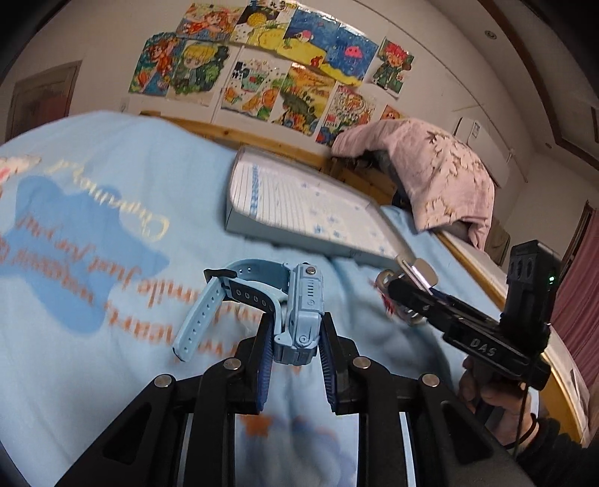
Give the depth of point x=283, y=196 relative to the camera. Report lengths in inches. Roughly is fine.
Depth: 16 inches.
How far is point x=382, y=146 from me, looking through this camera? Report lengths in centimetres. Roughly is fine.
Around 70 centimetres.
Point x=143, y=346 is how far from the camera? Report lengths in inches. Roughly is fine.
Roughly 5 inches from the viewpoint.
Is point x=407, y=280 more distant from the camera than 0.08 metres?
yes
